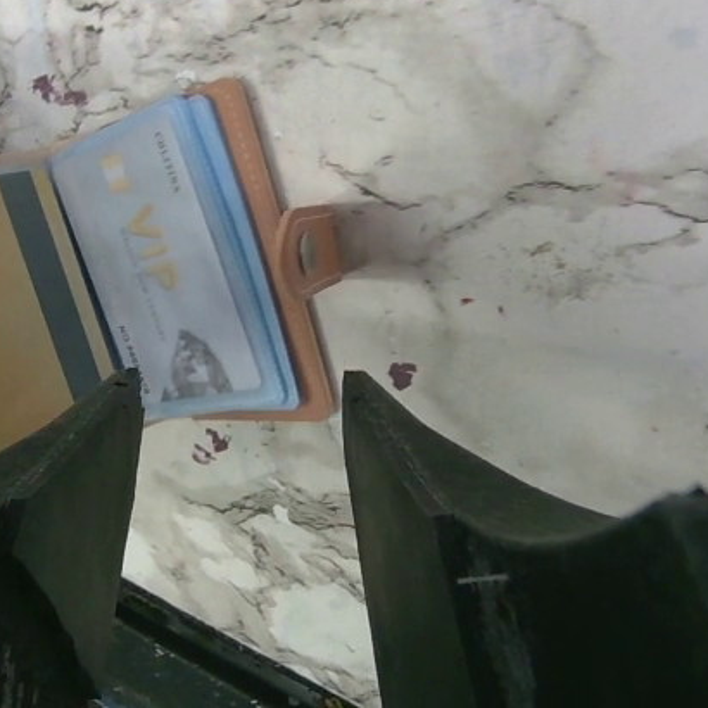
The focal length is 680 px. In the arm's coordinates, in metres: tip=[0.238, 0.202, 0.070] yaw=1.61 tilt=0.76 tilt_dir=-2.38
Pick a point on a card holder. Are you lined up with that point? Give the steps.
Card holder: at (297, 240)
Going straight down, the gripper lands at: (352, 311)
Gap right in the picture ≈ -0.002 m
Gap up in the picture ≈ 0.027 m
Picture right, in the arm's axes = (cos(yaw), sin(yaw)) = (cos(1.61), sin(1.61)) = (-0.039, 0.999)
Picture up, in the arm's axes = (-sin(yaw), cos(yaw)) = (-0.999, -0.039)
Move = gap right × picture right + gap up × picture up = -0.002 × (-0.039, 0.999) + 0.027 × (-0.999, -0.039) = (-0.027, -0.003) m
New position = tip + move = (0.238, 0.202) + (-0.027, -0.003) = (0.211, 0.199) m
Distance to move = √((-0.027)² + (-0.003)²) = 0.027 m
Lined up (within 0.02 m)? 0.027 ≥ 0.02, so no
